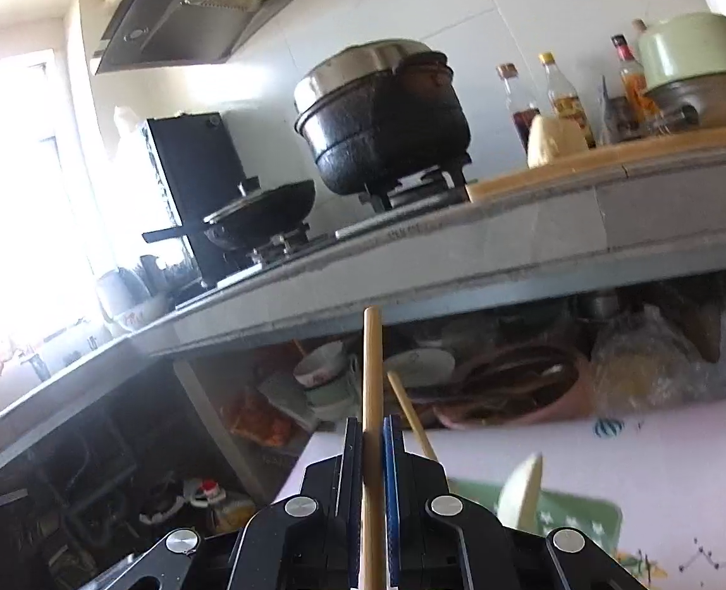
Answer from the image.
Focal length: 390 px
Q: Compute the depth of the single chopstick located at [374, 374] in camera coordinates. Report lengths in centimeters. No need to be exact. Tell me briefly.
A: Somewhere near 14 cm.
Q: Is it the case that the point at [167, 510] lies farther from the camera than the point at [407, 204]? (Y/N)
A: Y
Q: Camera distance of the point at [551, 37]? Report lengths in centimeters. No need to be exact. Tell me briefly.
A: 65 cm from the camera.
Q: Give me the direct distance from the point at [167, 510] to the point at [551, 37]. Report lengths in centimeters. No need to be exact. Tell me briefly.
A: Around 162 cm, point to point.
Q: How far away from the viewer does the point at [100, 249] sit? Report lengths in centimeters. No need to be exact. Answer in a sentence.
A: The depth is 150 cm.
